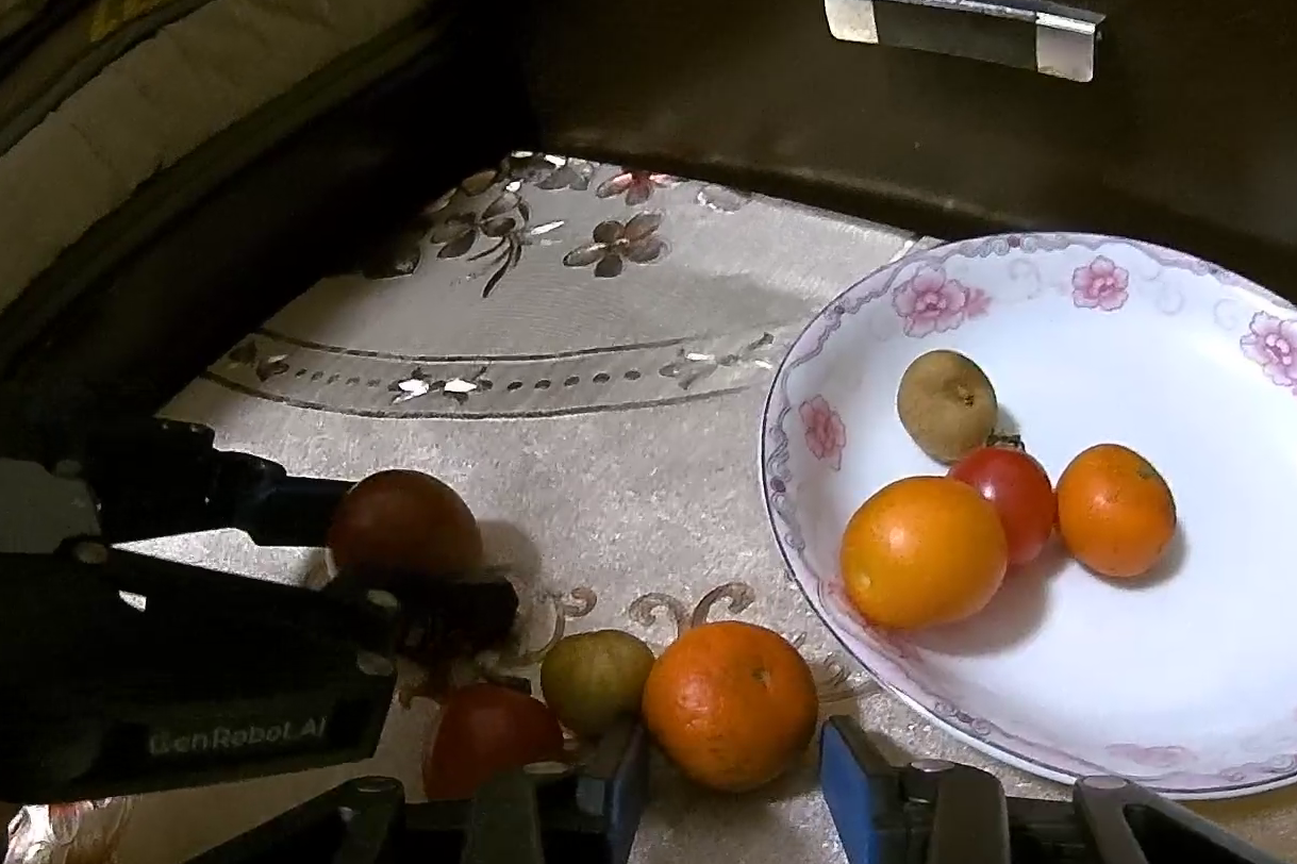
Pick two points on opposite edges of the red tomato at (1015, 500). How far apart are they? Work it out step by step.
Physical size ≈ 2.6 cm
Edge pixels: (981, 447), (1043, 545)
Size in the image = √((1043 - 981)² + (545 - 447)²) = 116 px
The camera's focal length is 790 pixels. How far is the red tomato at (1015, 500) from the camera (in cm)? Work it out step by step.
Depth = focal length · physical size / size in the image = 790 · 2.6 / 116 = 17.7 cm
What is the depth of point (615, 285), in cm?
28.6
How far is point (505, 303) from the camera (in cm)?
28.8
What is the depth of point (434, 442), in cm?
24.3
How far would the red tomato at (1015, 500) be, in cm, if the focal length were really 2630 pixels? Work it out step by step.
Depth = focal length · physical size / size in the image = 2630 · 2.6 / 116 = 58.9 cm
